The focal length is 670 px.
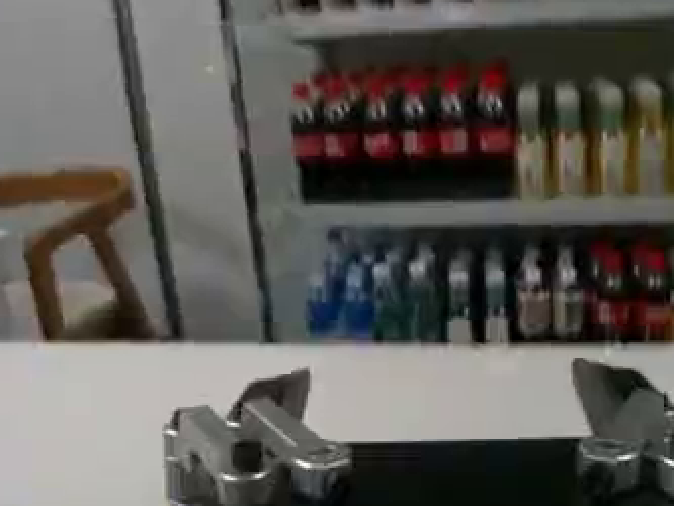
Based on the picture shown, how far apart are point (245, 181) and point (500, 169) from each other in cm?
47.6

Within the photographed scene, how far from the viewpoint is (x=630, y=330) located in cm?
122.6

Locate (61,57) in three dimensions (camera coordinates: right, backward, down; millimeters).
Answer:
(-803, -2087, -577)

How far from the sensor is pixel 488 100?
1.203m

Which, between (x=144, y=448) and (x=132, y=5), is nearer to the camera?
(x=144, y=448)

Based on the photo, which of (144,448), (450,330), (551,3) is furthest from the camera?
(450,330)

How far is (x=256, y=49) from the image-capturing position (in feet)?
6.108

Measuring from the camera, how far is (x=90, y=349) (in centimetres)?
64.9

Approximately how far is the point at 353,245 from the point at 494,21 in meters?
0.623

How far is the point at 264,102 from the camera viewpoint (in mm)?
1904

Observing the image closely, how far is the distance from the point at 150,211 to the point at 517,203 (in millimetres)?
1281

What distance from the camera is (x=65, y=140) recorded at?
2.168 meters

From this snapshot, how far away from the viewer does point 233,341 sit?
220.5 centimetres

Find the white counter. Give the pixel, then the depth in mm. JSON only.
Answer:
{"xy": [19, 432], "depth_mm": 522}

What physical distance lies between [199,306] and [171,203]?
33.9cm

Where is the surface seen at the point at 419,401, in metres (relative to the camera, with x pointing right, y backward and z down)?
(0.061, -0.483, 0.107)

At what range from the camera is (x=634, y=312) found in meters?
1.211

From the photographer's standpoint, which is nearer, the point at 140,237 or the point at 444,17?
the point at 444,17
